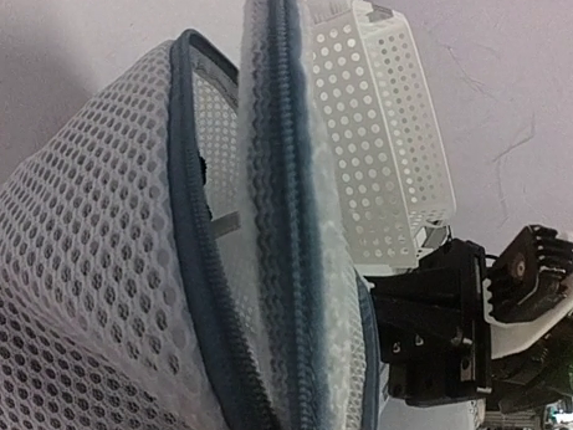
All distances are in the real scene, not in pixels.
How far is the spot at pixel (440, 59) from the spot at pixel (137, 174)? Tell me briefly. Around 0.677 m.
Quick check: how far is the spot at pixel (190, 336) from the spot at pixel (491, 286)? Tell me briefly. Roughly 0.186 m in a straight line.
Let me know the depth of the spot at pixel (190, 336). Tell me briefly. Depth: 0.072 m.
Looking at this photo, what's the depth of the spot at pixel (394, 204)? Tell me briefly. It's about 0.424 m away.
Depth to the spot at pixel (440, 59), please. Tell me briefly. It's 0.644 m away.
